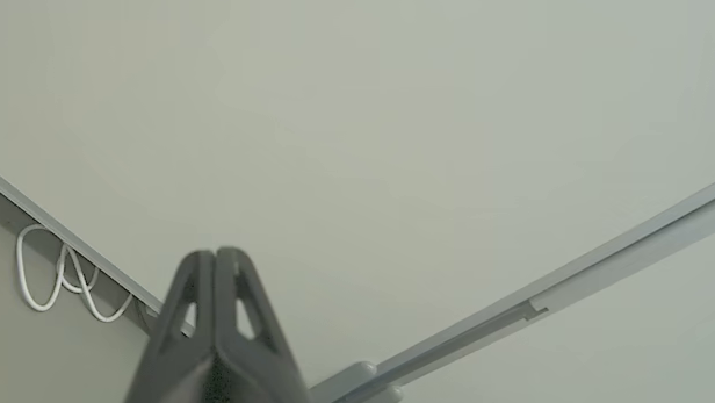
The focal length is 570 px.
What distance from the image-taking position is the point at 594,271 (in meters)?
0.899

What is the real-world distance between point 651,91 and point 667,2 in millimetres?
103

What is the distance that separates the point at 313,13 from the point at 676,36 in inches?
16.03

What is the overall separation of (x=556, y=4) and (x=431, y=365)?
1.867 feet

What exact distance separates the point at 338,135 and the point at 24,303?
472mm

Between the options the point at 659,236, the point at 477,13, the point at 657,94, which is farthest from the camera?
the point at 659,236

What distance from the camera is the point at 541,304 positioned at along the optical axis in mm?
922

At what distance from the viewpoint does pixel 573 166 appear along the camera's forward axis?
0.797 metres

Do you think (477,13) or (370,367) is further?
(370,367)

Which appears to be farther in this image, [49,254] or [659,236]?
[659,236]

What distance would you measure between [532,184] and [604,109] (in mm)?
119

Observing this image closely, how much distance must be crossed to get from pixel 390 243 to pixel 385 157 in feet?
0.447

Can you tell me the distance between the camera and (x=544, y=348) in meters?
0.969

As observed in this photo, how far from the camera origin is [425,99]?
71.4 cm

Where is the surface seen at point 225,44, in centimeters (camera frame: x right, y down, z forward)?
(-14.8, -17.9, 63.9)

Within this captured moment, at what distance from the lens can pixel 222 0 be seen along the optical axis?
0.613 meters

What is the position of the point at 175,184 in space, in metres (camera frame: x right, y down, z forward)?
(-0.235, -0.024, 0.718)

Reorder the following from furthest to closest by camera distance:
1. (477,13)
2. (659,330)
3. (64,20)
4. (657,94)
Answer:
(659,330) → (657,94) → (477,13) → (64,20)

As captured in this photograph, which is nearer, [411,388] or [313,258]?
[313,258]

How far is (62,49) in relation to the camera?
60.5cm

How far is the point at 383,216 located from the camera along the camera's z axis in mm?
795

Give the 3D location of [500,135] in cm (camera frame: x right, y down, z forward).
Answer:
(17.2, -8.1, 75.6)

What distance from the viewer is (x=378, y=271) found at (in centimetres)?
84.5
